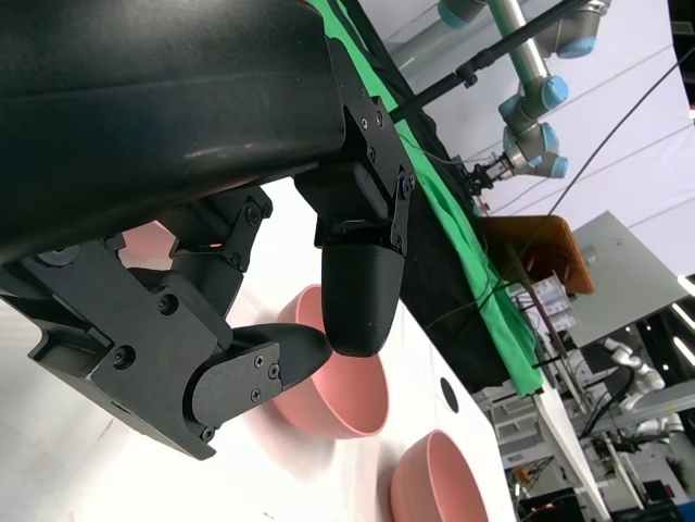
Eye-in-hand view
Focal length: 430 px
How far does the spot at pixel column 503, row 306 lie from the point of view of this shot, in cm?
about 103.9 cm
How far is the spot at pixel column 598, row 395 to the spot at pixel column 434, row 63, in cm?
about 249.9 cm
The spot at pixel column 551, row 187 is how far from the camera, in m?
about 1.979 m
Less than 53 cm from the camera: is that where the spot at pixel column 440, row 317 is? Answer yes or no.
no
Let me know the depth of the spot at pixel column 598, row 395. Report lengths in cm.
about 291.6 cm
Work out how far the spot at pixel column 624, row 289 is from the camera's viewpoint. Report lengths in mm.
about 1434 mm
